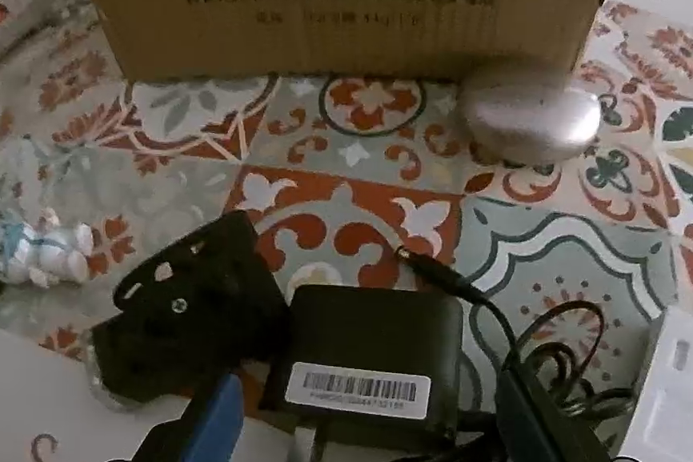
The black power adapter @ (366, 366) is approximately 2.0 in in width.
The camera is separated from the black power adapter @ (366, 366) by 5.0 in.
